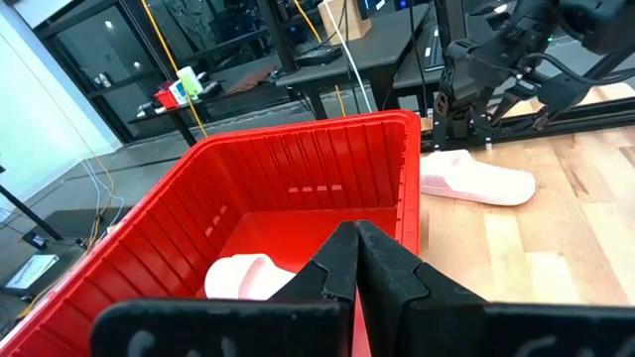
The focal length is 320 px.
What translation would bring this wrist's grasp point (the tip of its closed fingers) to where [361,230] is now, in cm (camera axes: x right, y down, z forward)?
(0.2, -0.5, -1.4)

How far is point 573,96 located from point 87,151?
5418 mm

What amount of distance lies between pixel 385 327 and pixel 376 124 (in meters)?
0.518

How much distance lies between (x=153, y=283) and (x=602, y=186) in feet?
2.505

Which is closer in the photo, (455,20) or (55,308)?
(55,308)

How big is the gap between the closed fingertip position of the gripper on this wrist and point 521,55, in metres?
0.453

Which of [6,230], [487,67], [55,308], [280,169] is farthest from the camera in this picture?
[6,230]

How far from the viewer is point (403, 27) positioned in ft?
4.211

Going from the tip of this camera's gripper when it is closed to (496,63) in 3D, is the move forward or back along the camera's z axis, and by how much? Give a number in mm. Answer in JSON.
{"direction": "forward", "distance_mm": 332}

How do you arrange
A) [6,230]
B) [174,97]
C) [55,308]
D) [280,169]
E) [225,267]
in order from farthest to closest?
[6,230]
[174,97]
[280,169]
[225,267]
[55,308]

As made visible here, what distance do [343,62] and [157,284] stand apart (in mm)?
891

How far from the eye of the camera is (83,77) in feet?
14.646

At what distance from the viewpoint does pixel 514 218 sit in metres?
0.538

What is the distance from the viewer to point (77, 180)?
402.0 centimetres

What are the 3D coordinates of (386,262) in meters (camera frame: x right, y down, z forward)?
(0.015, 0.019, 0.074)

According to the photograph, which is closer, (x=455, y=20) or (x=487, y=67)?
(x=487, y=67)

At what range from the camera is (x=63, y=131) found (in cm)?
417.6

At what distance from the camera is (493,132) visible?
2.372ft

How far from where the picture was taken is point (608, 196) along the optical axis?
0.510 meters

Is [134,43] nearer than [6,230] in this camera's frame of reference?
No

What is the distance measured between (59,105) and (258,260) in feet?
16.490

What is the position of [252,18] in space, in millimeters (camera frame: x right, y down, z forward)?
(-804, -1942, 3785)

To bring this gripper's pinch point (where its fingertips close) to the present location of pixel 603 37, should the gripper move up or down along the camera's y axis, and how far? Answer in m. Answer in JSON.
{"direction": "up", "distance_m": 0.175}

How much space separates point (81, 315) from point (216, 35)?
4.166 metres

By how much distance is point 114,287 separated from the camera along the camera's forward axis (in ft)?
1.520

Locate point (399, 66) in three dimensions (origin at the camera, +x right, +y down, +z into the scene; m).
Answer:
(0.257, -0.374, 1.039)

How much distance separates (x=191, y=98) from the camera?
94.92 inches
